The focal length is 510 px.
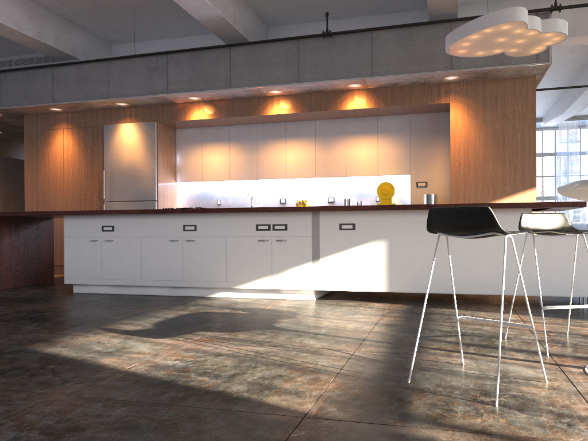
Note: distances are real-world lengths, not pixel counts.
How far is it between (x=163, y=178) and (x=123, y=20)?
2472 millimetres

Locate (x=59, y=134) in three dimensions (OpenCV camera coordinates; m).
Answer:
(-4.28, -1.63, 8.49)

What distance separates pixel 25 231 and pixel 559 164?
13863mm

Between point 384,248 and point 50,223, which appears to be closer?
point 384,248

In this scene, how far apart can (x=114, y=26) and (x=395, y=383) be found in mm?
7771

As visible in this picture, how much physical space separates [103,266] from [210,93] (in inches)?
118

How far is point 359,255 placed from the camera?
507cm

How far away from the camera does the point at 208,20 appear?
6651 millimetres

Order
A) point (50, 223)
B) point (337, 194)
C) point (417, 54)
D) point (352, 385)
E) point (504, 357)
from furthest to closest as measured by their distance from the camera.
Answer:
1. point (337, 194)
2. point (50, 223)
3. point (417, 54)
4. point (504, 357)
5. point (352, 385)

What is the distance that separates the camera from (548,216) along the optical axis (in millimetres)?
3321

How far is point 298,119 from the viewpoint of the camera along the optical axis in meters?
7.89

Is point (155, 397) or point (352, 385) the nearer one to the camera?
point (155, 397)

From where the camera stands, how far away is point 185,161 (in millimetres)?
8501

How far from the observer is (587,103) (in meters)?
11.2

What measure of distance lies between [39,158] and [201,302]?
530 cm

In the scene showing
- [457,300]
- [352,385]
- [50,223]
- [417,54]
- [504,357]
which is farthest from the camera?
[50,223]

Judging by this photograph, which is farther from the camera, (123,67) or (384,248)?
(123,67)

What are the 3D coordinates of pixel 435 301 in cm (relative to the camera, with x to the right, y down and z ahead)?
(120, 70, 508)

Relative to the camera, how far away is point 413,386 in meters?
2.35

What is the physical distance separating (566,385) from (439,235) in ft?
2.95

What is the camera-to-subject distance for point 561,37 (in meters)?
5.14

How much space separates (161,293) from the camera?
571 cm

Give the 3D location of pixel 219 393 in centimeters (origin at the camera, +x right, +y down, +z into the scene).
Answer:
(-43, 72, 226)
